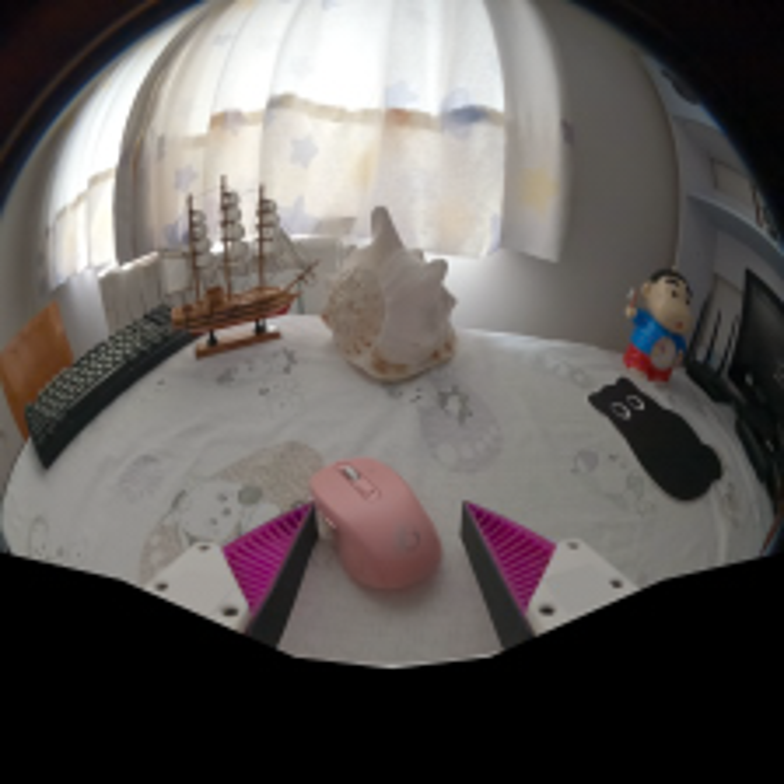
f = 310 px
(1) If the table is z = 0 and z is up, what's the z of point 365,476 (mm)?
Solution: 35 millimeters
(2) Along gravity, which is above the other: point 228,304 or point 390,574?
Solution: Point 228,304
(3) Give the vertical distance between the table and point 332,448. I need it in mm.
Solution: 0 millimeters
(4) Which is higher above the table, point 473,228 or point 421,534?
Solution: Point 473,228
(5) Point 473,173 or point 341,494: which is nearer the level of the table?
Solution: Point 341,494
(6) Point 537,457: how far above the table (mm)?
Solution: 0 millimeters
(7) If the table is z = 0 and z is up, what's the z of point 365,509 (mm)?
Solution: 34 millimeters
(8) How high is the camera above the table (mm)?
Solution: 194 millimeters
